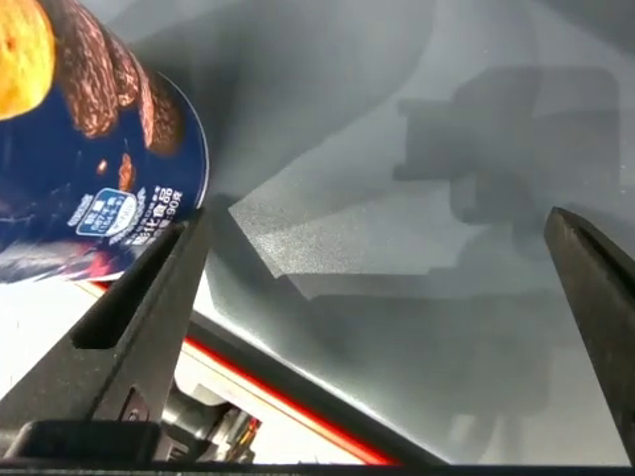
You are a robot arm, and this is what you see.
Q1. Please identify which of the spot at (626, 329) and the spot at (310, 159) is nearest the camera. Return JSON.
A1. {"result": "spot at (626, 329)"}

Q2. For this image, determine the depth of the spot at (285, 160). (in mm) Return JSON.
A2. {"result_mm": 134}

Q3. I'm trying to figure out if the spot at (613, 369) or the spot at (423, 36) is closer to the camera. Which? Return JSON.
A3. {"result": "spot at (613, 369)"}

